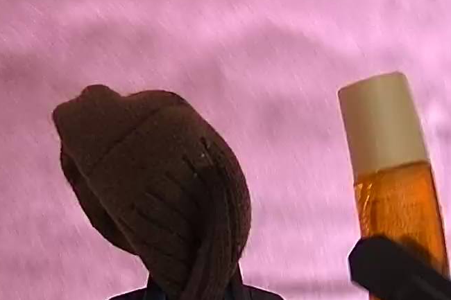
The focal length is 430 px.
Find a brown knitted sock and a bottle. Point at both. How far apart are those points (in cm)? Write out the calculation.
Brown knitted sock: pixel (150, 172), depth ≈ 9.6 cm
Bottle: pixel (393, 181), depth ≈ 14.2 cm
Offset in the image plane ≈ 8.2 cm
Depth offset = 14.2 − 9.6 = 4.6 cm
Total distance = √(offset in the image plane² + depth offset²) = √(8.2² + 4.6²) = 9.4 cm
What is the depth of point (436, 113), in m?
0.356
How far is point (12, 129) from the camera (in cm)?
21.5
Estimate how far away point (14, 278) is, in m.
0.215
